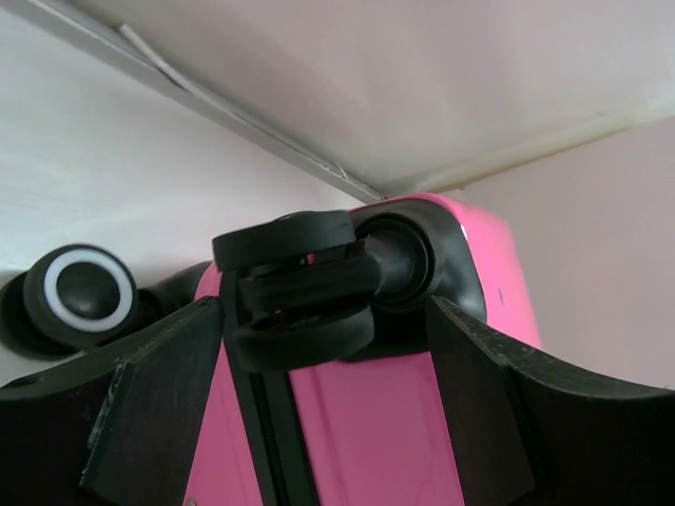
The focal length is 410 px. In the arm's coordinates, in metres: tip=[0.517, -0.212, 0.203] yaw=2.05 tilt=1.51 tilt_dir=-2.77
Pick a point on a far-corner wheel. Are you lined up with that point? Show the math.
Far-corner wheel: at (295, 285)
Spot straight below the gripper: (300, 310)
Offset right in the picture ~ -0.005 m
Offset up in the picture ~ 0.008 m
Picture right, in the arm's axes = (cos(yaw), sin(yaw)) = (cos(2.05), sin(2.05)) = (-0.461, 0.887)
Picture up, in the arm's axes = (-sin(yaw), cos(yaw)) = (-0.887, -0.461)
Move = offset right * picture right + offset up * picture up = -0.005 * (-0.461, 0.887) + 0.008 * (-0.887, -0.461) = (-0.005, -0.008) m
Goal = tip + move = (0.517, -0.212) + (-0.005, -0.008) = (0.512, -0.220) m
Length of the move = sqrt((-0.005)**2 + (-0.008)**2) = 0.009 m
Lined up (within 0.02 m)? 0.009 < 0.02, so yes
